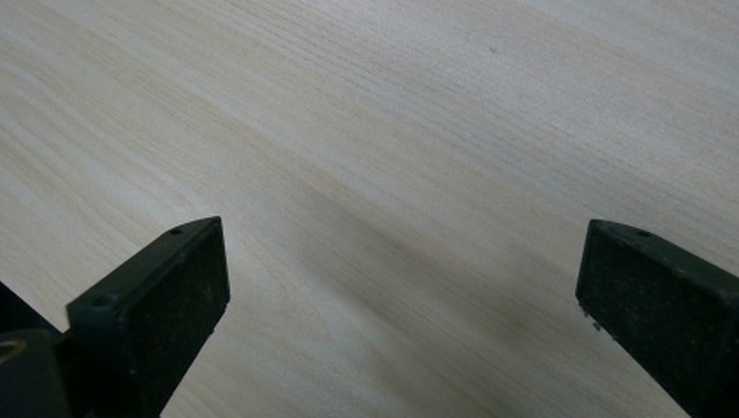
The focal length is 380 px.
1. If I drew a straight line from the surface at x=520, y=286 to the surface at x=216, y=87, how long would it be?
12.9 cm.
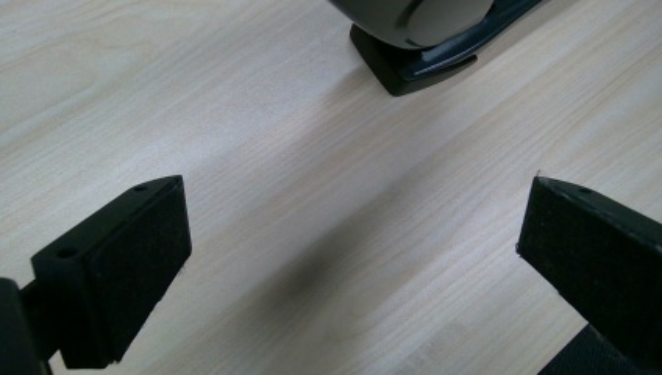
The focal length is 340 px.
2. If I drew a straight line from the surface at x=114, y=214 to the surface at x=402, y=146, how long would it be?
12.8 cm.
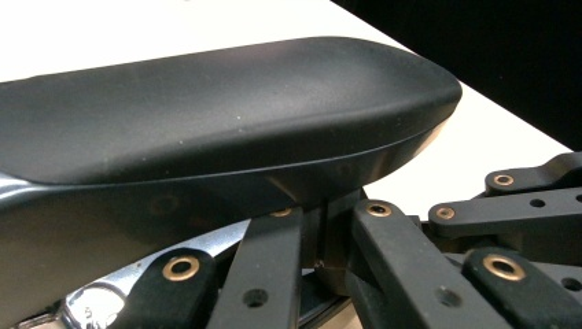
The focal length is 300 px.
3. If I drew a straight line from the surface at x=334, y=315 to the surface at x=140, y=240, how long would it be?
7.3 cm.
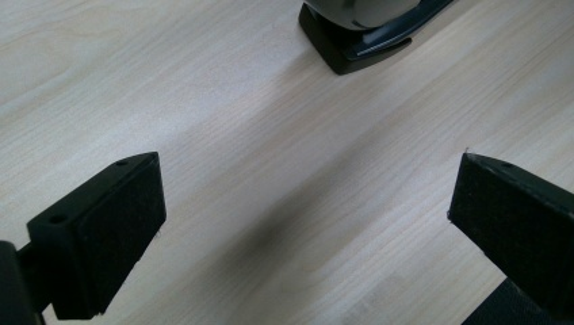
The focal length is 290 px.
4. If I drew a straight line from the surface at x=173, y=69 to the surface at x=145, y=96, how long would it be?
2.1 cm.
